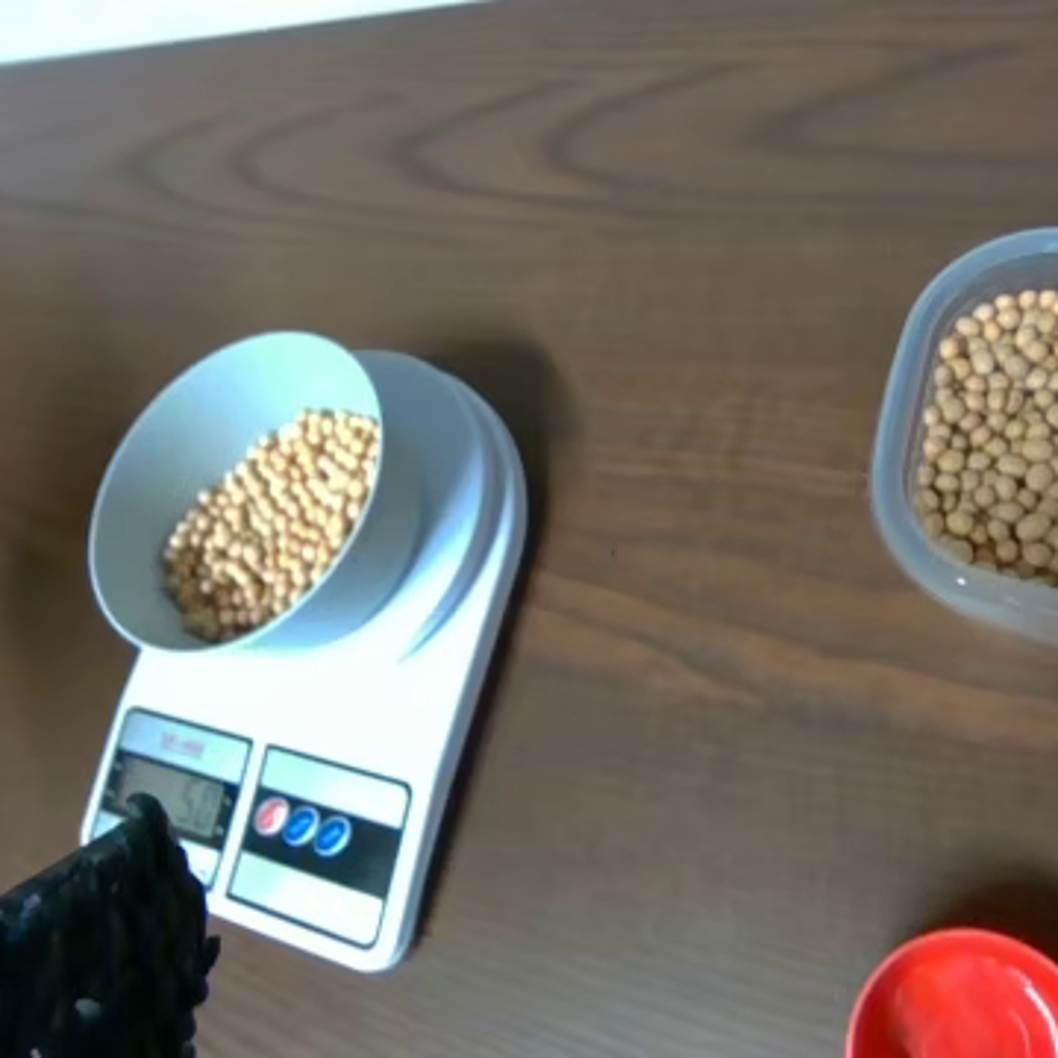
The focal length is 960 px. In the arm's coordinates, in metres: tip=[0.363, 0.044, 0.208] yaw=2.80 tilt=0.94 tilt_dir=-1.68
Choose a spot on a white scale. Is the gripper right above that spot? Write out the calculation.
White scale: pixel (295, 747)
Going straight down, the gripper lands at: (857, 966)
Offset right in the picture ≈ -0.194 m
Offset up in the picture ≈ 0.072 m
Picture right, in the arm's axes = (cos(yaw), sin(yaw)) = (cos(2.80), sin(2.80)) = (-0.942, 0.335)
Picture up, in the arm's axes = (-sin(yaw), cos(yaw)) = (-0.335, -0.942)
Move = offset right × picture right + offset up × picture up = -0.194 × (-0.942, 0.335) + 0.072 × (-0.335, -0.942) = (0.159, -0.133) m
Target = tip + move = (0.363, 0.044) + (0.159, -0.133) = (0.522, -0.089) m
Length of the move = √(0.159² + (-0.133)²) = 0.207 m
Lined up (within 0.02 m)? 0.207 ≥ 0.02, so no
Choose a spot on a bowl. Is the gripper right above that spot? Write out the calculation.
Bowl: pixel (280, 371)
Going straight down, the gripper lands at: (857, 966)
Offset right in the picture ≈ -0.185 m
Offset up in the picture ≈ 0.198 m
Picture right, in the arm's axes = (cos(yaw), sin(yaw)) = (cos(2.80), sin(2.80)) = (-0.942, 0.335)
Picture up, in the arm's axes = (-sin(yaw), cos(yaw)) = (-0.335, -0.942)
Move = offset right × picture right + offset up × picture up = -0.185 × (-0.942, 0.335) + 0.198 × (-0.335, -0.942) = (0.108, -0.248) m
Target = tip + move = (0.363, 0.044) + (0.108, -0.248) = (0.471, -0.204) m
Length of the move = √(0.108² + (-0.248)²) = 0.270 m
Lined up (within 0.02 m)? 0.270 ≥ 0.02, so no
